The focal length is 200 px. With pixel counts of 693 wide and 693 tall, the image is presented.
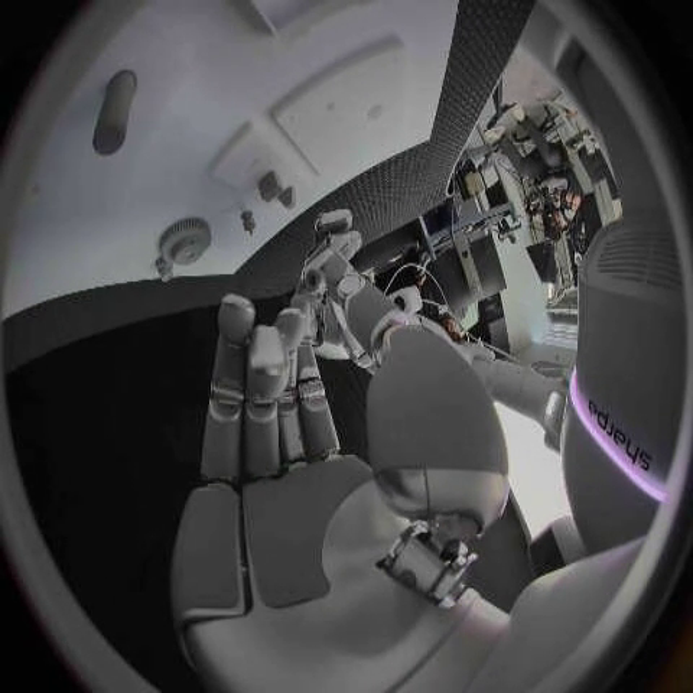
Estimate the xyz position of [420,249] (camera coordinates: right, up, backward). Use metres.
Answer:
(0.553, 0.542, -1.221)

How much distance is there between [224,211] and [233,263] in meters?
0.14

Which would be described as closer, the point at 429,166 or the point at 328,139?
the point at 328,139

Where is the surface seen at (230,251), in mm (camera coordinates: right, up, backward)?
(-170, 115, -253)

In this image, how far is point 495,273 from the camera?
3.305ft

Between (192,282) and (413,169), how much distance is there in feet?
1.36

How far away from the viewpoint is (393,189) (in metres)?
0.33

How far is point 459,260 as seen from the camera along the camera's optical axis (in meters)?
1.07

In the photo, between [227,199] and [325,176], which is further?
[325,176]

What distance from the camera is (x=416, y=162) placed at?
0.25 m

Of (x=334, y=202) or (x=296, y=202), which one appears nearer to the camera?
(x=296, y=202)

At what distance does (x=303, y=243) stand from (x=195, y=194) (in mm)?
280

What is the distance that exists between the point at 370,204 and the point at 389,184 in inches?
2.40

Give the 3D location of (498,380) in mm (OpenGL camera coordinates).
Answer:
(357, -63, -351)

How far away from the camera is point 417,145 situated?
0.681 ft

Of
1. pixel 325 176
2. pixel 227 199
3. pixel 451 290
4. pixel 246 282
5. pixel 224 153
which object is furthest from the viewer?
pixel 451 290

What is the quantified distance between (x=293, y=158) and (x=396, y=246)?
4.026ft

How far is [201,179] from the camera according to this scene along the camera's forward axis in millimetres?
117

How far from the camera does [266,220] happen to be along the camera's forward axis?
235 millimetres

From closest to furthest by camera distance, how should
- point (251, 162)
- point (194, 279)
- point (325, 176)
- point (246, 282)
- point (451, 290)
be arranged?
1. point (251, 162)
2. point (325, 176)
3. point (194, 279)
4. point (246, 282)
5. point (451, 290)

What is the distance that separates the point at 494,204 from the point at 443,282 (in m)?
0.67

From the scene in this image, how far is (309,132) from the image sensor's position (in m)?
0.13

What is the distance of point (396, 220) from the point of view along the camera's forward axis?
513 mm
